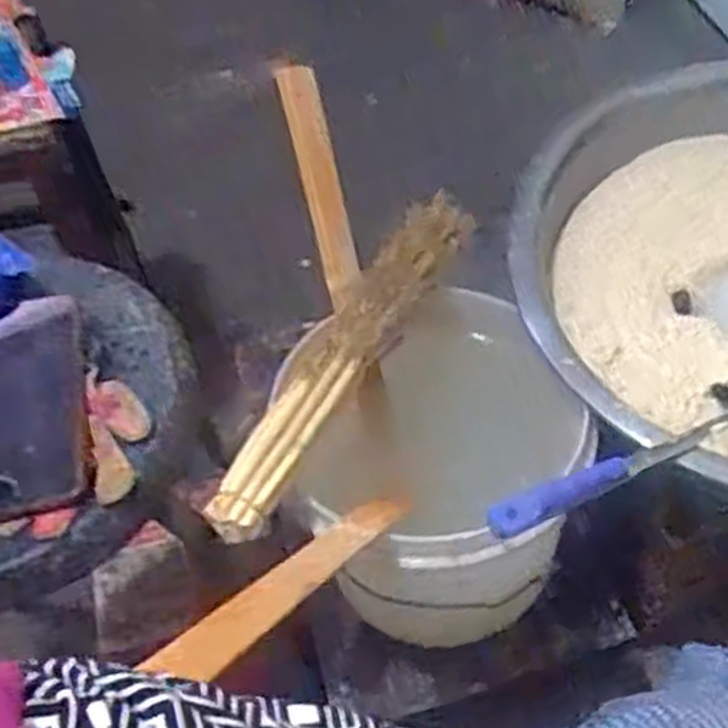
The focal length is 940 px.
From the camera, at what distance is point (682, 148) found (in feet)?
3.13

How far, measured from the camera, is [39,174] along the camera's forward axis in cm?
95.4

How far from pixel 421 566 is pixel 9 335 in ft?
1.08

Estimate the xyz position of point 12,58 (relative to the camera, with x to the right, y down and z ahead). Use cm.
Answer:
(-31.9, -28.1, 99.9)

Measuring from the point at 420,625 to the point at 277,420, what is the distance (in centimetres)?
25.3

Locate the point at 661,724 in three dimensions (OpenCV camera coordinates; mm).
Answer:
(163, 199, 481)

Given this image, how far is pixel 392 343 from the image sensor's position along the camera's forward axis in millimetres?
782

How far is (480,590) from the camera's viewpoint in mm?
760

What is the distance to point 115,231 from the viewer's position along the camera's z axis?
1.02 m

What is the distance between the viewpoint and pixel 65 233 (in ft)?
3.32

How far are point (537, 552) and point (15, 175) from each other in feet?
1.95

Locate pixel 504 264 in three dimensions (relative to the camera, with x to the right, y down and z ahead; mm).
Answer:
(122, -82, 798)

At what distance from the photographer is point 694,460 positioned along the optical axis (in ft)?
2.20

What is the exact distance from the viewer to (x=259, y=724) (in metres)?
0.29

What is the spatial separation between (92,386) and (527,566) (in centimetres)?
35.0

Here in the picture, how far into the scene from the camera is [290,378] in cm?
73.1
